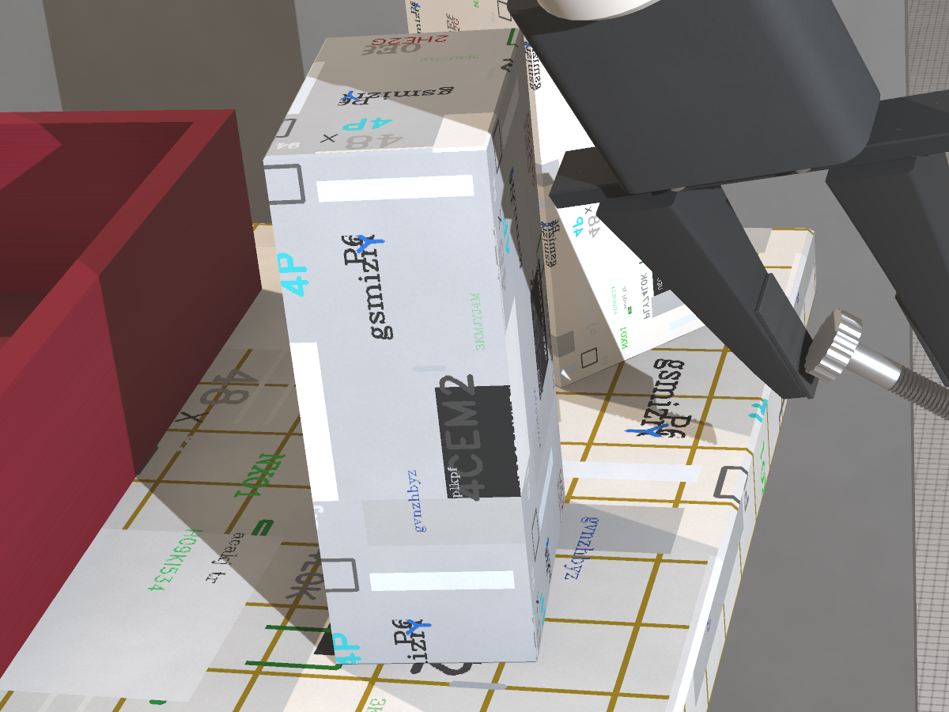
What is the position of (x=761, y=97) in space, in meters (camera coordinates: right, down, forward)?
(0.066, -0.059, 0.544)

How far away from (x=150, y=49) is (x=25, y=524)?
64.6cm

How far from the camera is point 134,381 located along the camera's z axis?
79.7 centimetres

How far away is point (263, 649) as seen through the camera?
0.70 meters

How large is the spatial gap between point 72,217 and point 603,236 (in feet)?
0.73

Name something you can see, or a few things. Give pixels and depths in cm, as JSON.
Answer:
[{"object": "box", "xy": [421, 343], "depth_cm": 63.4}]

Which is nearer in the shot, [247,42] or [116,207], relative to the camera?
[116,207]

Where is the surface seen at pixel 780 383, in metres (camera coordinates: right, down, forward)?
(0.082, 0.007, 0.636)

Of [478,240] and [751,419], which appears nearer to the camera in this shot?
[478,240]

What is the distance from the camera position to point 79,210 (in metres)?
0.91

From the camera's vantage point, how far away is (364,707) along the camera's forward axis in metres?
0.67

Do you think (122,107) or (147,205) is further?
(122,107)

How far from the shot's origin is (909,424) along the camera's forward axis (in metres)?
1.31

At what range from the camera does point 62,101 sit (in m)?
1.35

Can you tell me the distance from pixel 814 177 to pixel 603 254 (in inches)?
18.34

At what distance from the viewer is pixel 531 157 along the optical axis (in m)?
0.70

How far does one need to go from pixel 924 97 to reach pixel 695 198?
0.07 meters

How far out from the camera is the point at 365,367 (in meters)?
0.64
